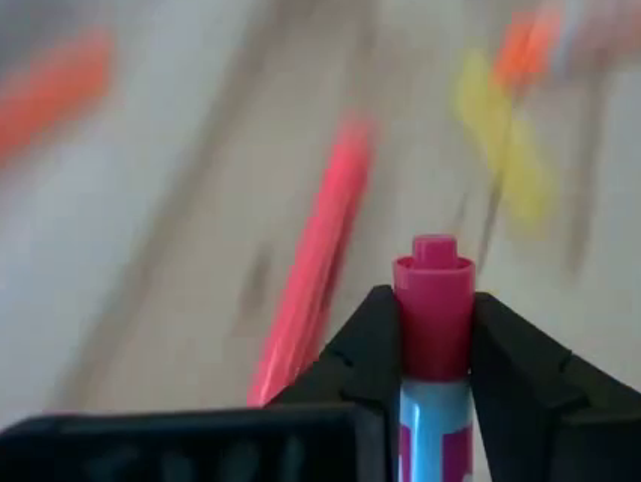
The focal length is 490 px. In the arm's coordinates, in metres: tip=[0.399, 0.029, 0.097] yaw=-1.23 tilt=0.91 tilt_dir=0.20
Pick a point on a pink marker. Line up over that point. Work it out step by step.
Pink marker: pixel (434, 314)
Going straight down, the gripper lands at: (440, 312)
Offset right in the picture ≈ -0.006 m
Offset up in the picture ≈ -0.007 m
Picture right, in the arm's axes = (cos(yaw), sin(yaw)) = (cos(-1.23), sin(-1.23)) = (0.334, -0.942)
Picture up, in the arm's axes = (-sin(yaw), cos(yaw)) = (0.942, 0.334)
Move = offset right * picture right + offset up * picture up = -0.006 * (0.334, -0.942) + (-0.007) * (0.942, 0.334) = (-0.009, 0.003) m
New position = tip + move = (0.399, 0.029) + (-0.009, 0.003) = (0.390, 0.032) m
Distance to move = sqrt((-0.009)^2 + 0.003^2) = 0.009 m
Lined up already (within 0.02 m)? 0.009 < 0.02, so yes
